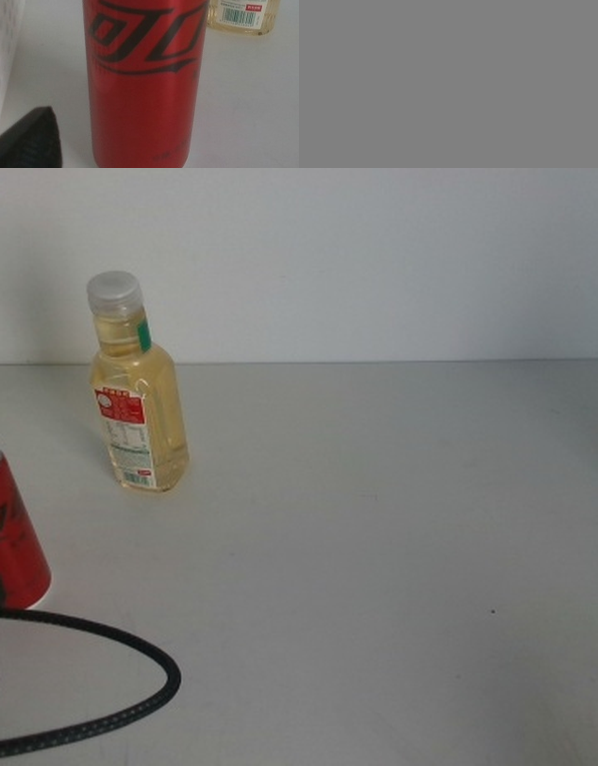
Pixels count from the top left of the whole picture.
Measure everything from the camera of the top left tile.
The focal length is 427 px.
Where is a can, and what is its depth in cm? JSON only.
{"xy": [146, 34], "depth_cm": 16.8}
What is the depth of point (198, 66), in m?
0.205
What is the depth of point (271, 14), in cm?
35.1
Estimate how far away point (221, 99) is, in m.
0.297
